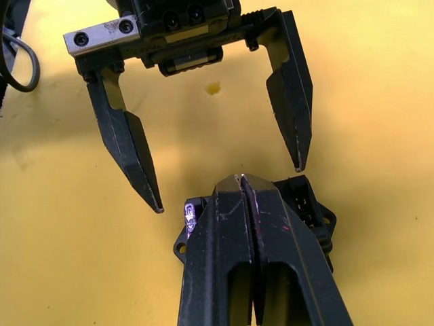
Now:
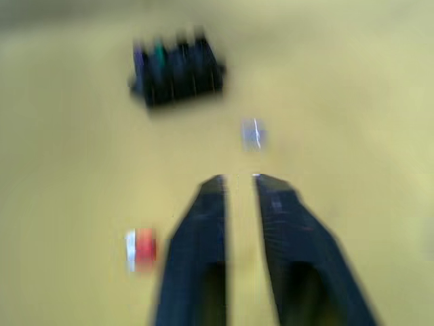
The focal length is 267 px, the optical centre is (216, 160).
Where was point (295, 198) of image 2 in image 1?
on the gripper
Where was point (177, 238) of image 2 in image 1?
on the gripper
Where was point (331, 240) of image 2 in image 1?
on the gripper
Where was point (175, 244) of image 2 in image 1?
on the gripper
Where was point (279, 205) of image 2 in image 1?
on the gripper
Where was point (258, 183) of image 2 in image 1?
on the gripper
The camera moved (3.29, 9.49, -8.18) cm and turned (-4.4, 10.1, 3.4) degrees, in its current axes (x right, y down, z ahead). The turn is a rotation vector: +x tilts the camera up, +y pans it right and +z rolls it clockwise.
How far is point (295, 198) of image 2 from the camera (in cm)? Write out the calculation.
Same point in image 1: it moves with the camera, so can't triangulate
Estimated depth ≈ 7.6 cm
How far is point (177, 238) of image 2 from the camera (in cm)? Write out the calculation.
Same point in image 1: it moves with the camera, so can't triangulate
Estimated depth ≈ 6.7 cm
